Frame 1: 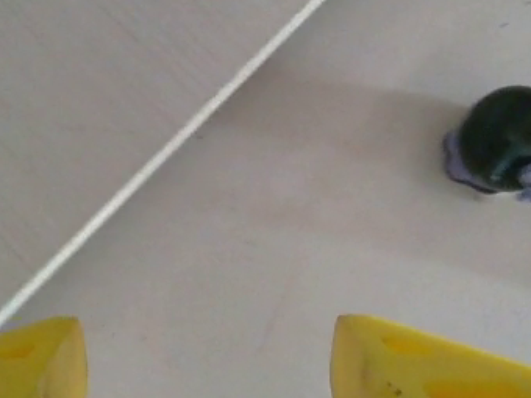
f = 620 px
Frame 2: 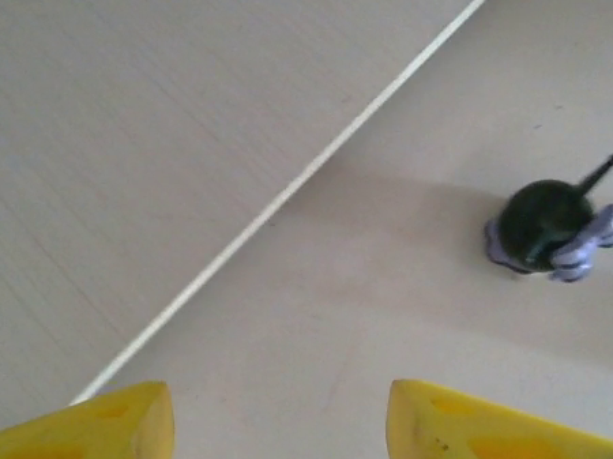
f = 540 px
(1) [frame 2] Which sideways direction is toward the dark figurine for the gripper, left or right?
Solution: Right
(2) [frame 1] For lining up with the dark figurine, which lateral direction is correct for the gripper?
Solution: Right
